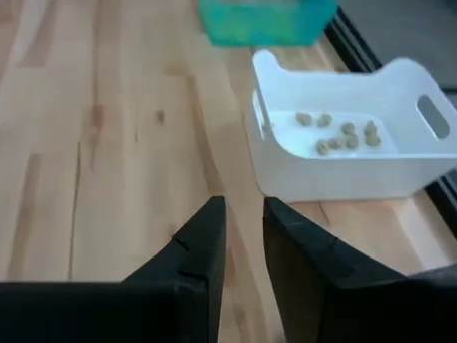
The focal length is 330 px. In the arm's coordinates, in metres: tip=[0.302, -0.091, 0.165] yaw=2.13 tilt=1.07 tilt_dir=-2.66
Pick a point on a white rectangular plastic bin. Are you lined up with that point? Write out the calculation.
White rectangular plastic bin: at (354, 177)
Going straight down, the gripper lands at: (204, 336)
Gap right in the image ≈ 0.123 m
Gap up in the image ≈ 0.117 m
Image right, in the arm's axes = (cos(yaw), sin(yaw)) = (cos(2.13), sin(2.13)) = (-0.531, 0.848)
Image up, in the arm's axes = (-sin(yaw), cos(yaw)) = (-0.848, -0.531)
Move = gap right × image right + gap up × image up = 0.123 × (-0.531, 0.848) + 0.117 × (-0.848, -0.531) = (-0.165, 0.042) m
Goal = tip + move = (0.302, -0.091) + (-0.165, 0.042) = (0.137, -0.049) m
Length of the move = √((-0.165)² + 0.042²) = 0.170 m
Lined up (within 0.02 m)? 0.170 ≥ 0.02, so no
